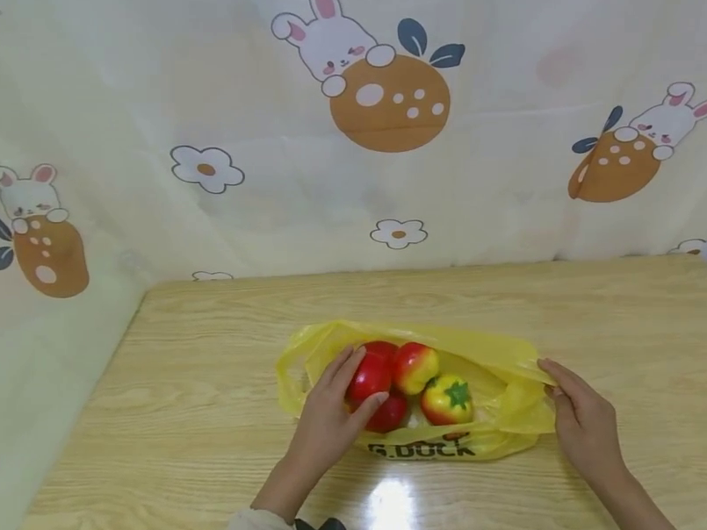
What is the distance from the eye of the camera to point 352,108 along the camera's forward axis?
48.1 centimetres

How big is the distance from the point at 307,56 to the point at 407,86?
0.353 feet

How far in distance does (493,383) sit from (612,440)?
201mm

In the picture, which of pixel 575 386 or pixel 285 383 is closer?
pixel 575 386

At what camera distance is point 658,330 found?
60.4cm

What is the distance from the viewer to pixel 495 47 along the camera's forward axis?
42.7 cm

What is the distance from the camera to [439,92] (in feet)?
1.501

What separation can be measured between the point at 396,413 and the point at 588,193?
0.453 meters

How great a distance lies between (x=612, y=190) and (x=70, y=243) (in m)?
0.812

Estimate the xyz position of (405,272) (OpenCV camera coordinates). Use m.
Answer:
(0.100, 0.016, 0.820)

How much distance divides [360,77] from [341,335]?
1.212 feet

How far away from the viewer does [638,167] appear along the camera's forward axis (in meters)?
0.571

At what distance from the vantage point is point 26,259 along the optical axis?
617 millimetres

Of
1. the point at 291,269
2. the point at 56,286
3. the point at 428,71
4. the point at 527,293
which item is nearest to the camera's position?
the point at 428,71

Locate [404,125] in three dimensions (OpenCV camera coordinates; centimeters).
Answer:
(6.0, -18.2, 49.6)

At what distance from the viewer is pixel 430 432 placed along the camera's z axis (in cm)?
53.3

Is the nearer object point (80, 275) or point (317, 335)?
point (317, 335)

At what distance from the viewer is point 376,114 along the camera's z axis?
488 mm

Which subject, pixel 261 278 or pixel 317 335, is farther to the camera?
pixel 261 278

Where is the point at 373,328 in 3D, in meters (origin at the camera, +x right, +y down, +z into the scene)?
(0.029, 0.099, 0.612)

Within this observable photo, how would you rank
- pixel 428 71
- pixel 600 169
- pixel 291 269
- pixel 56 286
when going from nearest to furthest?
pixel 428 71
pixel 600 169
pixel 56 286
pixel 291 269

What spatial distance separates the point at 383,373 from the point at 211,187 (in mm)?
357

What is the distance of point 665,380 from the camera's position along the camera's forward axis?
1.785 ft
